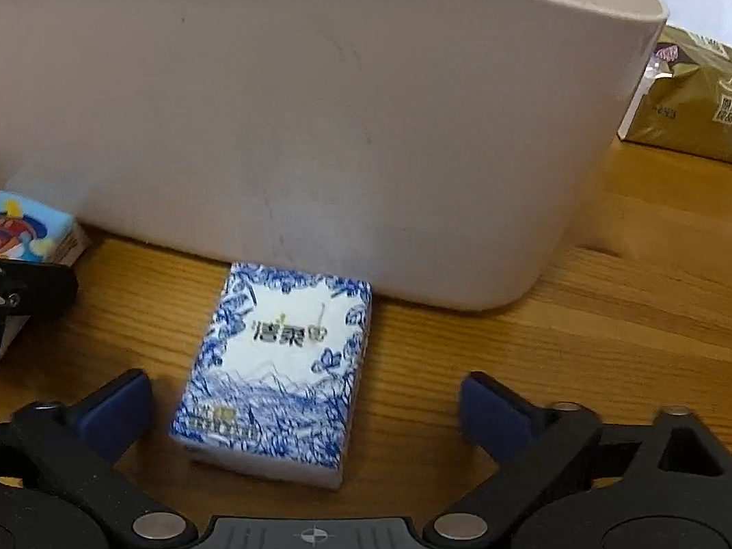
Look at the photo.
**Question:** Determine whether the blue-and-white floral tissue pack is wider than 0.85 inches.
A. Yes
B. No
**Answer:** A

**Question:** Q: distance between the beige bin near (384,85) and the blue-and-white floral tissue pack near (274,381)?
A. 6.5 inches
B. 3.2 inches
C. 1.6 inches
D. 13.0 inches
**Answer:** B

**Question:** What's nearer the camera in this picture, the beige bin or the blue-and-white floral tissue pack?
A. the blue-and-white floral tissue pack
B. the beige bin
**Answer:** B

